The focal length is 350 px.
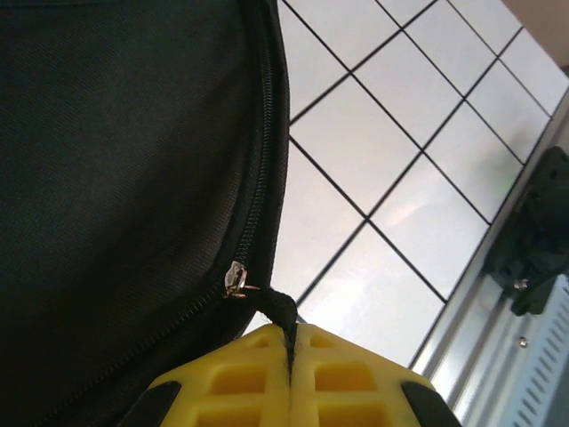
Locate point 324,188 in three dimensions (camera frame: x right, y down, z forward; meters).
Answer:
(0.033, -0.022, 0.284)

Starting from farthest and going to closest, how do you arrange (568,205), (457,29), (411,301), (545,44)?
1. (545,44)
2. (457,29)
3. (568,205)
4. (411,301)

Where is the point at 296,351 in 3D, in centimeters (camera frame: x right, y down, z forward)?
(0.3, 2.9, 7.5)

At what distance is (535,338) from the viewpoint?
0.321m

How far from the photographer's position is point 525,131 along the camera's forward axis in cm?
40.2

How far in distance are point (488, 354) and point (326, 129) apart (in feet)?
0.778

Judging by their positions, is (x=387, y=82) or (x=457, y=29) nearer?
(x=387, y=82)

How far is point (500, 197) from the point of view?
0.357m

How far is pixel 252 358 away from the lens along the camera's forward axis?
7.3cm

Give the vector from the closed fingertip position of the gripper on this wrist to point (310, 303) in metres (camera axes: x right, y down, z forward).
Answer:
(0.019, 0.029, 0.159)

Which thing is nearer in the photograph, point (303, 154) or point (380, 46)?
point (303, 154)

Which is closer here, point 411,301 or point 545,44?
point 411,301

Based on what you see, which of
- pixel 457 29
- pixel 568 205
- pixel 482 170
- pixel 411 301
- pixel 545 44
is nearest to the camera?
pixel 411 301

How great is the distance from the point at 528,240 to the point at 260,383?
1.181 feet

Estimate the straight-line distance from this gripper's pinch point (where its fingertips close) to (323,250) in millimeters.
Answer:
178

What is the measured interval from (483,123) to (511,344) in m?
0.226

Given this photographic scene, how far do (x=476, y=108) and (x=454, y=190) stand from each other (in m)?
0.113

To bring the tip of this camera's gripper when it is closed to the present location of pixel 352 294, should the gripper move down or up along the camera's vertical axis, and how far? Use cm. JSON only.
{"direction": "down", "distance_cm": 2.6}

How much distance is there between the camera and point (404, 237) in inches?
11.79

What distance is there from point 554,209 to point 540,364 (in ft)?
0.467

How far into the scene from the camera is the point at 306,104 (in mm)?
299

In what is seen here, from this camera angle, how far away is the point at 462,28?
0.411 meters

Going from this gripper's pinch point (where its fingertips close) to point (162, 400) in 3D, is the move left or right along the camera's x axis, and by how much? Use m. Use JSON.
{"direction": "left", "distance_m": 0.022}

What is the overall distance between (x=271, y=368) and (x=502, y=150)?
0.404m

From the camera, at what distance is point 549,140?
1.355 ft

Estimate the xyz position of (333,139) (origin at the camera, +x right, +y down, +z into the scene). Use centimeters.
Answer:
(4.3, -6.5, 30.0)

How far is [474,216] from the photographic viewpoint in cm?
33.5
